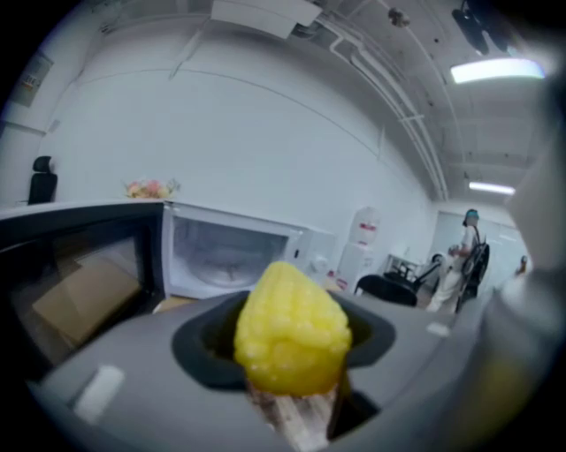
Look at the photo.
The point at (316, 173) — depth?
122.8 cm
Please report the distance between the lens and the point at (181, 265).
33.4 cm
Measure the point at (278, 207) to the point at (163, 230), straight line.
94.9 cm
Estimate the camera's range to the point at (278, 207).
113.3 cm
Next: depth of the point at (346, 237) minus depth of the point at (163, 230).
130.8 cm
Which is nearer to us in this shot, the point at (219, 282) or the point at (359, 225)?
The point at (219, 282)
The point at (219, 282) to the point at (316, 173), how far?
122.5 cm
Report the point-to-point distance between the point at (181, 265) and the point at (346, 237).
160.3 cm
